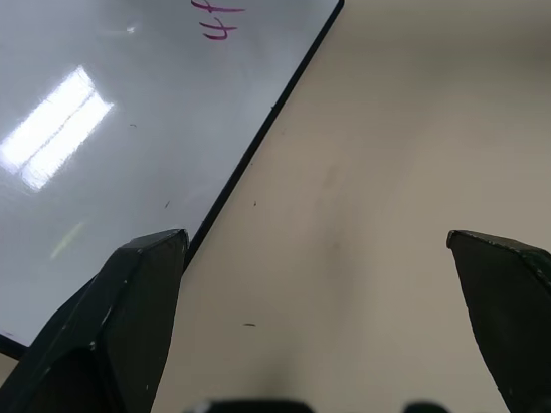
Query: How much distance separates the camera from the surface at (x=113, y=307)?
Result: 2.5 inches.
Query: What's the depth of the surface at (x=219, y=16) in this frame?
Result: 6.7 inches.
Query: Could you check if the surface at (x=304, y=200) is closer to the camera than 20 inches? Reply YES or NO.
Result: YES.
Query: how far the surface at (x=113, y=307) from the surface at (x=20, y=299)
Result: 2.6 inches.
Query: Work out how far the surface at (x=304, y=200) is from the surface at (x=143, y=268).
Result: 4.2 inches.
